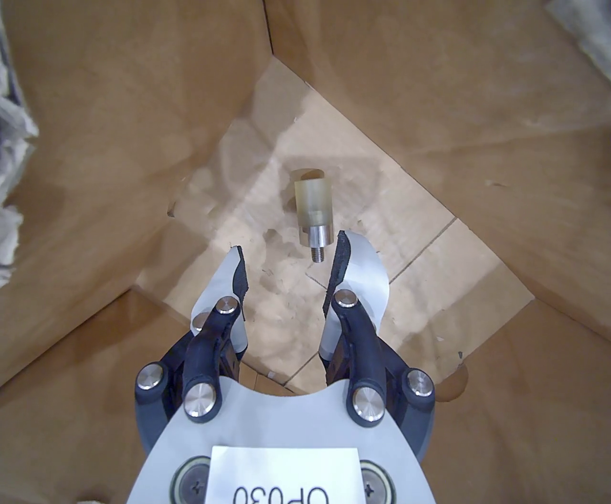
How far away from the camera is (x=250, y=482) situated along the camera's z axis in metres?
0.075

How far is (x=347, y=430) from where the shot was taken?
0.086 m

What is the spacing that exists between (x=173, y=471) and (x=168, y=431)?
1.4 centimetres

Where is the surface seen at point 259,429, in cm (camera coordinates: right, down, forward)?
(-1.3, 7.1, 8.6)

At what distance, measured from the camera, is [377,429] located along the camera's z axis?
8.7 cm

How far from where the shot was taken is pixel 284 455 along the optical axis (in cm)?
8.0

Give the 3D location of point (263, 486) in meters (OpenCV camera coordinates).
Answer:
(-0.010, 0.084, 0.075)

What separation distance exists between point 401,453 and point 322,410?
34 millimetres

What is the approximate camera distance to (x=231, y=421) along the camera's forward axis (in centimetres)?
8.7

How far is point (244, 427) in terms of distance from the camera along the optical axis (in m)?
0.086

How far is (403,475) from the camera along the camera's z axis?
0.078 m

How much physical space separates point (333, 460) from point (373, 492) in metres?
0.020

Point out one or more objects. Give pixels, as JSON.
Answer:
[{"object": "short cylinder", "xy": [311, 205]}]

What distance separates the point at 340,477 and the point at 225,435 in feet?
0.148

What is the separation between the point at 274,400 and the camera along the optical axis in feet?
0.300
